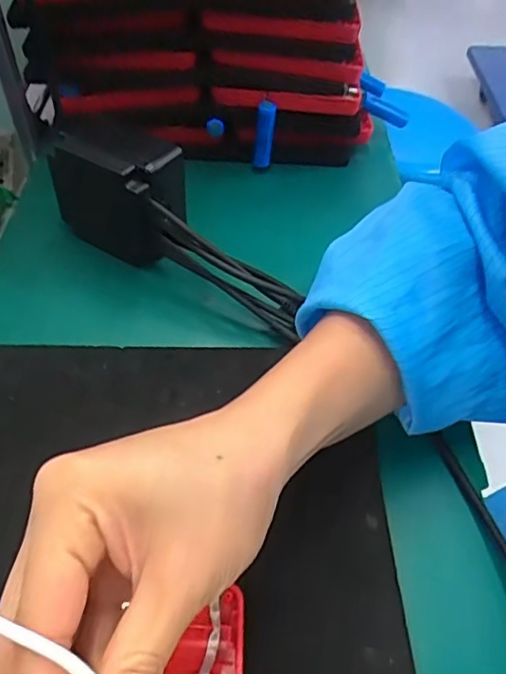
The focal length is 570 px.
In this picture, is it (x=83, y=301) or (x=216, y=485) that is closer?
(x=216, y=485)

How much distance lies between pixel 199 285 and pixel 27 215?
0.140 meters

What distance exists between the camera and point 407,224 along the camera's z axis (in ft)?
0.962

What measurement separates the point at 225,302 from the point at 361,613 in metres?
0.203

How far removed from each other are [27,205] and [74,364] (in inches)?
6.10

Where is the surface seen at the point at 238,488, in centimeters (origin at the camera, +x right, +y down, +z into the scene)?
(-0.5, 4.9, 18.6)

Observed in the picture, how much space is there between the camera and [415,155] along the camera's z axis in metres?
0.913

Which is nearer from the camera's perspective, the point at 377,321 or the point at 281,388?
the point at 281,388

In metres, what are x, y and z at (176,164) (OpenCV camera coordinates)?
(-0.050, -0.112, 0.369)

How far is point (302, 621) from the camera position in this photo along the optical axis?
249 millimetres

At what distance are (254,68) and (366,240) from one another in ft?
0.671

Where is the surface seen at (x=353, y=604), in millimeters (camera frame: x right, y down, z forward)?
(44, 117, 256)

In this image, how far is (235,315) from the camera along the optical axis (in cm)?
37.9

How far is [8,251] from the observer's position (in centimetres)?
40.1

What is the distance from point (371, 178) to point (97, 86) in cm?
23.9

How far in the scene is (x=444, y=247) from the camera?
0.916 ft

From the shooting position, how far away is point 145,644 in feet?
0.539

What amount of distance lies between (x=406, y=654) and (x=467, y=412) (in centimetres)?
11.4

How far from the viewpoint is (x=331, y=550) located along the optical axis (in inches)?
10.56

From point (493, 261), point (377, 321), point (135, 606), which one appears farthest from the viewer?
point (493, 261)

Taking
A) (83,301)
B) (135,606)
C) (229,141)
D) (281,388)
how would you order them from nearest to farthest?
1. (135,606)
2. (281,388)
3. (83,301)
4. (229,141)

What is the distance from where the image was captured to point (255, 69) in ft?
1.423

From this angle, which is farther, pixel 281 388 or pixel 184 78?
pixel 184 78
